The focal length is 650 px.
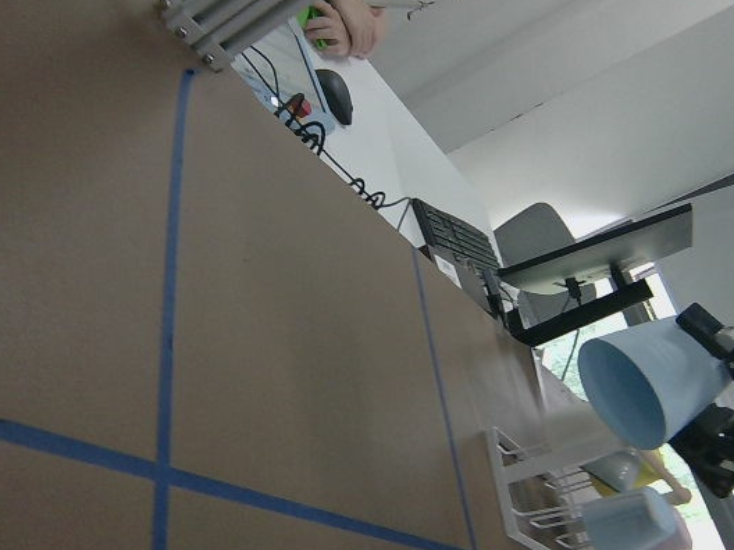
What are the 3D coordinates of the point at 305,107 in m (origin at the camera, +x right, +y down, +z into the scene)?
(-0.084, -0.229, 0.887)

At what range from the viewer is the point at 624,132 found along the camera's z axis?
97.84 inches

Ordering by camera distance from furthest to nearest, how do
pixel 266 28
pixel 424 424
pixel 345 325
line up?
pixel 424 424 → pixel 345 325 → pixel 266 28

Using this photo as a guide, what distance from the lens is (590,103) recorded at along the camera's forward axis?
92.18 inches

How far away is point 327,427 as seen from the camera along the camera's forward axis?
515mm

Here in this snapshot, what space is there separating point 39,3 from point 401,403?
449 mm

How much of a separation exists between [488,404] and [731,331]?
46.2cm

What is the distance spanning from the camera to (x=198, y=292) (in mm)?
450

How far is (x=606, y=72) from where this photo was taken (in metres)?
2.234

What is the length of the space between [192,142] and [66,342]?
22.6 centimetres

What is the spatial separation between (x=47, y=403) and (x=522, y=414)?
76.9cm

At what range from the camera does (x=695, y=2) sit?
6.990ft

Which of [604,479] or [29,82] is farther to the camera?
[604,479]

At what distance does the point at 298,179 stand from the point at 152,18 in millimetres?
197

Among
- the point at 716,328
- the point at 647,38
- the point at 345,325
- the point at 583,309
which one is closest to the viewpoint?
the point at 716,328

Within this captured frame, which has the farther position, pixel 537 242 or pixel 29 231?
pixel 537 242

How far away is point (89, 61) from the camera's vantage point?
453 millimetres

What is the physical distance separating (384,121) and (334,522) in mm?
1029

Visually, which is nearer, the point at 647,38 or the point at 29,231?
the point at 29,231

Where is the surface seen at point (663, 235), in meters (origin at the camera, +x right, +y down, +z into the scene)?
(0.503, -0.067, 1.082)

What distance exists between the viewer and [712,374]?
42.9cm

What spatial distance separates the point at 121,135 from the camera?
0.449m

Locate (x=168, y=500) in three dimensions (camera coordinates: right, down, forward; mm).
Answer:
(-107, 123, 355)
